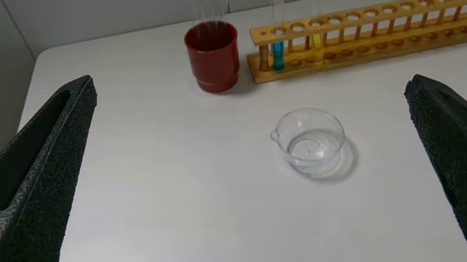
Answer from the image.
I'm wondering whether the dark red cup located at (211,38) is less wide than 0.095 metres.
Yes

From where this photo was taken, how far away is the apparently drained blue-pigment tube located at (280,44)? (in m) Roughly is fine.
0.61 metres

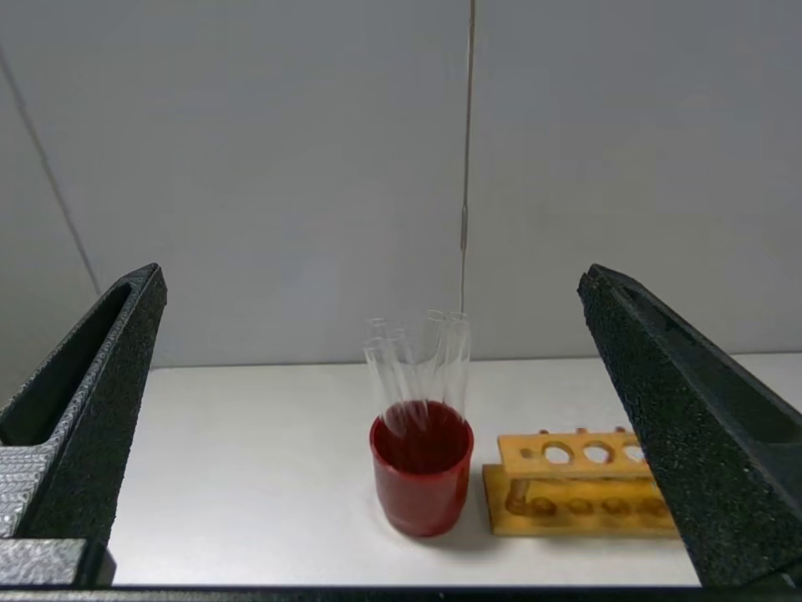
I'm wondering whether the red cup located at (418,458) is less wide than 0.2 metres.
Yes

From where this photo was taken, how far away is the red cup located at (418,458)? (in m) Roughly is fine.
0.48 metres

